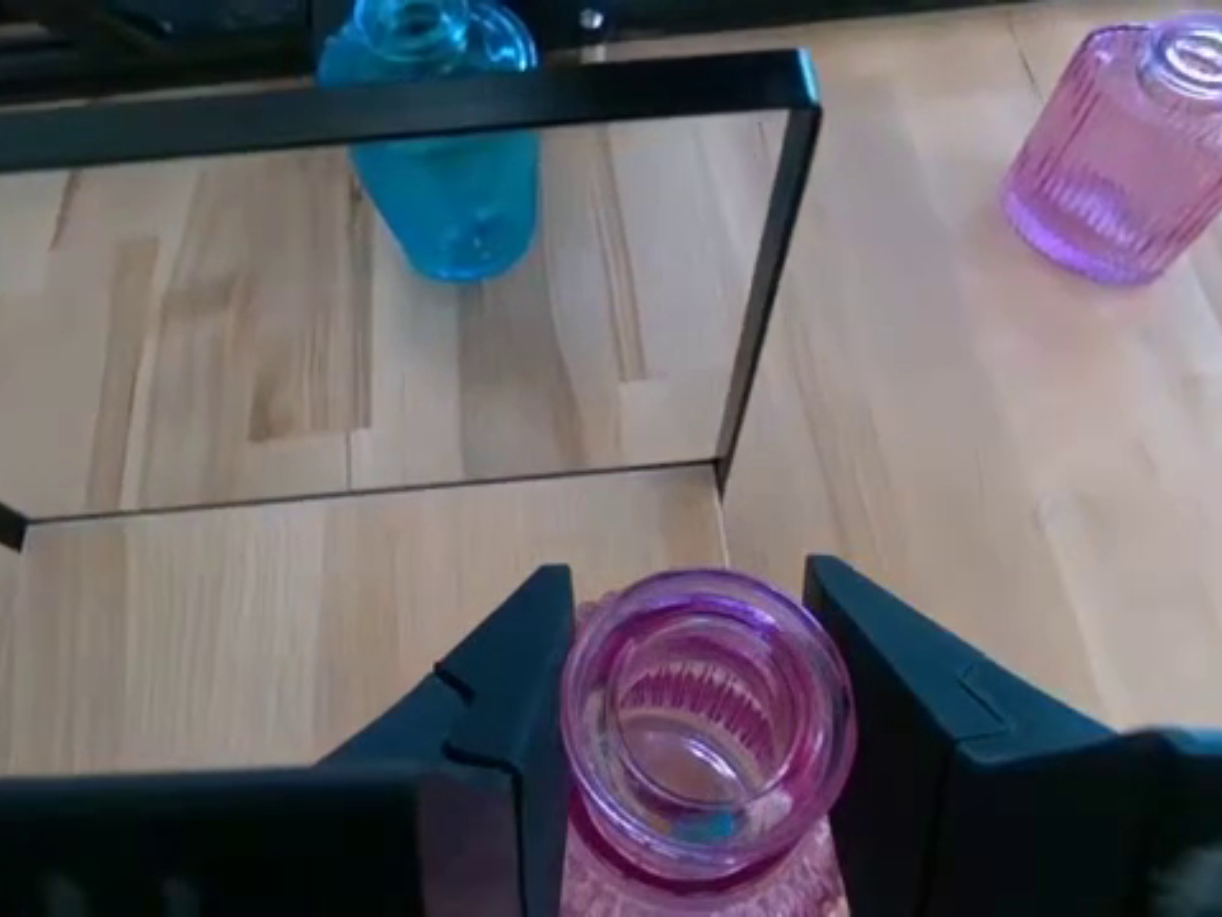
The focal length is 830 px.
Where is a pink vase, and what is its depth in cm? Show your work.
Position in the image: (1162, 128)
Endpoints: (1069, 67), (1218, 210)
Size in pixels = sqrt((1218 - 1069)^2 + (210 - 67)^2) = 207 px
Physical size ≈ 6.9 cm
Depth = focal length * physical size / size in pixels = 830 * 6.9 / 207 = 27.7 cm
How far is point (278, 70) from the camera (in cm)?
36.8
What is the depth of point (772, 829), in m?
0.08
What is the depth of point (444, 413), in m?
0.30
